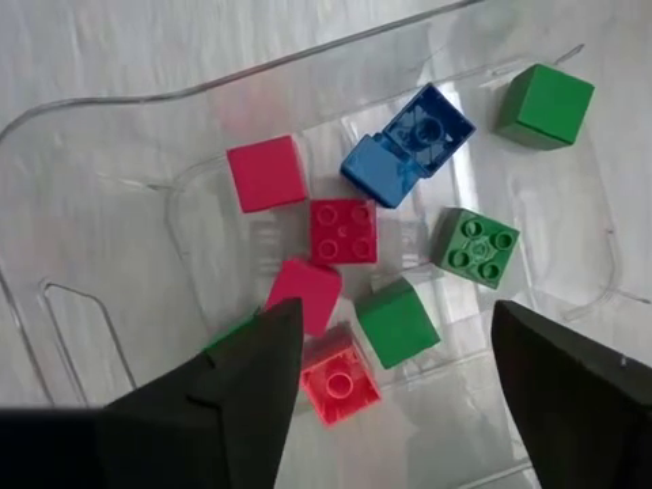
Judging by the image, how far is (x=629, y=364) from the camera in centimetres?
6.6

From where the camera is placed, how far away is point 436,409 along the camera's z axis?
249mm

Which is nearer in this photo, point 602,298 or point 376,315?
point 376,315

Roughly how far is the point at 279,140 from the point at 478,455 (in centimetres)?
21.0

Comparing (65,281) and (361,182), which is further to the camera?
(65,281)

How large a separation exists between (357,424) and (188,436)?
0.710ft

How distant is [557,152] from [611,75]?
52 mm

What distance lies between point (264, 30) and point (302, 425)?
21.5 centimetres

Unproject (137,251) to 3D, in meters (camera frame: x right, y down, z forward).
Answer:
(-0.099, 0.004, 0.241)

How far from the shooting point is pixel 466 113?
0.762 feet

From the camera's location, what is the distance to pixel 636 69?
0.753ft

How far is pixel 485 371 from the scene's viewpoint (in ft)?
0.810

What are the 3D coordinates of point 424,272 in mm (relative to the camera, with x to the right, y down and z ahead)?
(55, 15, 241)

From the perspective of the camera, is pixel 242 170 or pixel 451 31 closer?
pixel 242 170

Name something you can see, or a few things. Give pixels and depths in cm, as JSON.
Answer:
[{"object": "blue cube", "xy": [406, 146], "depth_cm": 20.5}]

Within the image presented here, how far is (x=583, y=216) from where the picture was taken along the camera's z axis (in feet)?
0.779

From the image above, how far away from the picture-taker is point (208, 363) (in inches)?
2.85

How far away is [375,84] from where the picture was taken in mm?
232
